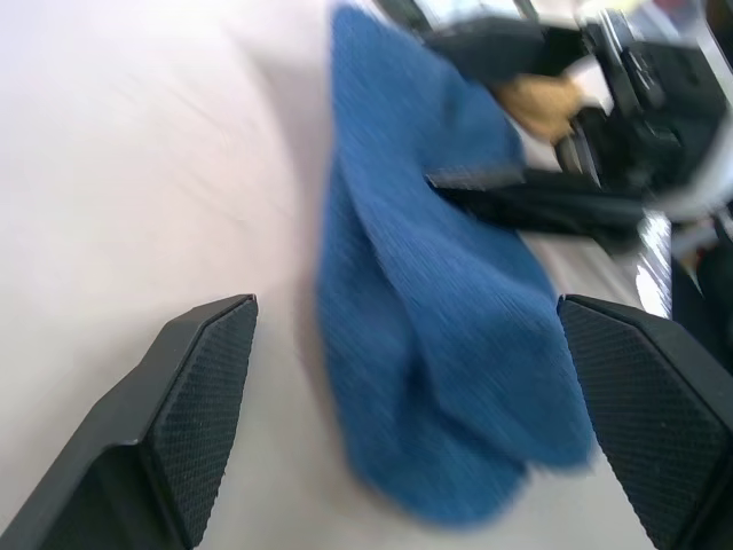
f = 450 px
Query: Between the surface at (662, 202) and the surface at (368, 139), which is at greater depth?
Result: The surface at (662, 202)
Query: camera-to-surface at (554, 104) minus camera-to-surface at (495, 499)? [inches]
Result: 4.7 in
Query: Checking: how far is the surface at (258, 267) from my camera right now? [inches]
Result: 4.5 in
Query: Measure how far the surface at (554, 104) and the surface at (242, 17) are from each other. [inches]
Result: 6.3 in
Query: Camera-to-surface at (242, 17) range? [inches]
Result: 6.1 in
